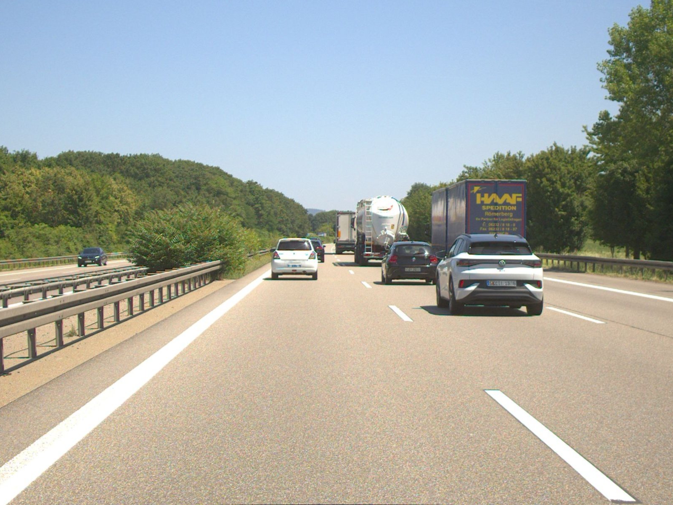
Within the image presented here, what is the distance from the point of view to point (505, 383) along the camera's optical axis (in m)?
15.1

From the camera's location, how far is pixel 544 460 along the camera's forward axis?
9.82 m

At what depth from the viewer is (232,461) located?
385 inches

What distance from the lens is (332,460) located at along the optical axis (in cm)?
979

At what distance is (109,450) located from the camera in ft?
33.9

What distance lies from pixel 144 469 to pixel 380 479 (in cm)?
162

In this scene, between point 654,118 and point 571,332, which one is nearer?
point 571,332

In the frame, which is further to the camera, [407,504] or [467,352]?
[467,352]

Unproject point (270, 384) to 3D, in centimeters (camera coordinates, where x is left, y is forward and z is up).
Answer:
(68, 1485, -135)

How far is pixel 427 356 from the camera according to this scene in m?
18.5

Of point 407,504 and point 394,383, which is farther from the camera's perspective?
point 394,383

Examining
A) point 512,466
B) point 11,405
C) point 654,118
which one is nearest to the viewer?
point 512,466

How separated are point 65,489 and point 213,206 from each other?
42589 millimetres

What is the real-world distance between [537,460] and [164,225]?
40.7 m

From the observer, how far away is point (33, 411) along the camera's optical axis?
12.5 m

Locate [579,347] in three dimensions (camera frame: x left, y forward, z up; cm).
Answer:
(-339, 2011, -132)

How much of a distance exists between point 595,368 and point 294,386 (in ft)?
13.5

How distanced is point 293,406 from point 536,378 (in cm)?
367

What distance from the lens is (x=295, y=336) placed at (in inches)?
858

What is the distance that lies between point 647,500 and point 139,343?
42.1 ft

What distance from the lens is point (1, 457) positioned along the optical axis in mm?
9930

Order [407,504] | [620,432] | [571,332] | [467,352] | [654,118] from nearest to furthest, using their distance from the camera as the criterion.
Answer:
1. [407,504]
2. [620,432]
3. [467,352]
4. [571,332]
5. [654,118]

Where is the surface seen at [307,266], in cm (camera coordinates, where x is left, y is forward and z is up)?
(101, 5006, -48)
